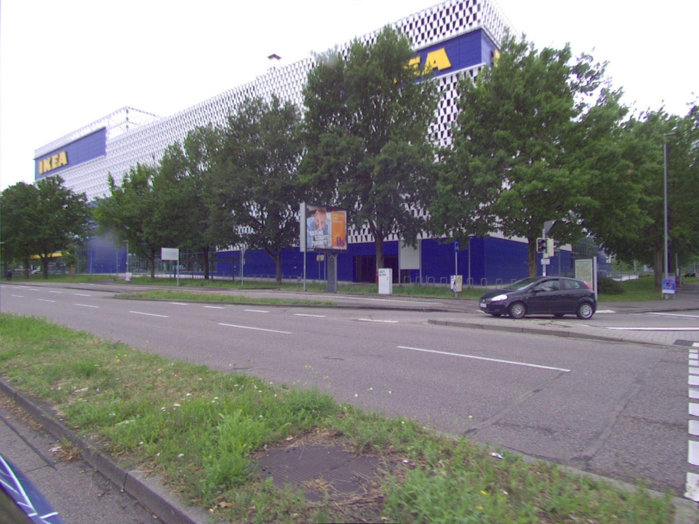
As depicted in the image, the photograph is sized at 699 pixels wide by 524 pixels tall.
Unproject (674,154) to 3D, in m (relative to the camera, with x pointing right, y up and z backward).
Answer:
(20.78, 6.67, -27.34)

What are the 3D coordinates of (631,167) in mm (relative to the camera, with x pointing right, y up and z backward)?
(13697, 4470, -20886)

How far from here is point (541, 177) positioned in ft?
72.3

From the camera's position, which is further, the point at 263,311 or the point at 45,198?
the point at 45,198

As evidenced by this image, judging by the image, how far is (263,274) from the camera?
60793mm

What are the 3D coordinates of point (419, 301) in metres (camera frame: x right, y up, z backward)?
(3.60, -1.94, -22.17)

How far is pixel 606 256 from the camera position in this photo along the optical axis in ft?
137

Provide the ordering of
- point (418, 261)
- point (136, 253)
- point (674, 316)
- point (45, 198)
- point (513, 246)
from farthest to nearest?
1. point (45, 198)
2. point (136, 253)
3. point (513, 246)
4. point (418, 261)
5. point (674, 316)

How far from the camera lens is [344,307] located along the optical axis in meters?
18.8

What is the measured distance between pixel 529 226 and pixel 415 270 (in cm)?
1419

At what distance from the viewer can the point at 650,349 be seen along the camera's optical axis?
24.9ft

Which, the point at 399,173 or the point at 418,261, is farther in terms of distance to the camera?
the point at 418,261

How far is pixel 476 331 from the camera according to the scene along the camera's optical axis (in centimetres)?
1006

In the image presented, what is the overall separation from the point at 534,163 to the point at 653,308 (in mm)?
8616

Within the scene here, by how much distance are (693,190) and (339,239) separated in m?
23.8

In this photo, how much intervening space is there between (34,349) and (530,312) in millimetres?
13194

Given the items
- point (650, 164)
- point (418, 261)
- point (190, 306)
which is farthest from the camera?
point (418, 261)

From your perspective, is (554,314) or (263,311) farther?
(263,311)

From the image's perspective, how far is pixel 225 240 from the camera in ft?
125

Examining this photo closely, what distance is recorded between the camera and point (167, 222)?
4533cm

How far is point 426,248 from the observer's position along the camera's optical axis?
148ft

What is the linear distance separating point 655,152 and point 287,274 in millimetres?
43666

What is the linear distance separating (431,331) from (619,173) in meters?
16.8
